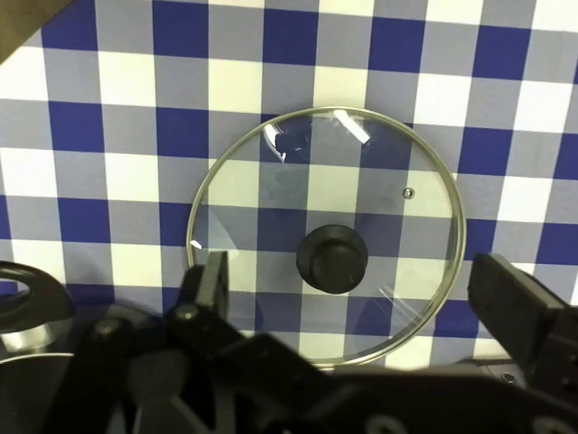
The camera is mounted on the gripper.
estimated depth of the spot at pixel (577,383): 0.09 m
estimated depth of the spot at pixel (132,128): 0.36 m
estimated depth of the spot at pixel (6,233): 0.38 m
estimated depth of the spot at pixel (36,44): 0.34 m
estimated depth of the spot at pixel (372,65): 0.37 m
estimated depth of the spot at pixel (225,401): 0.10 m
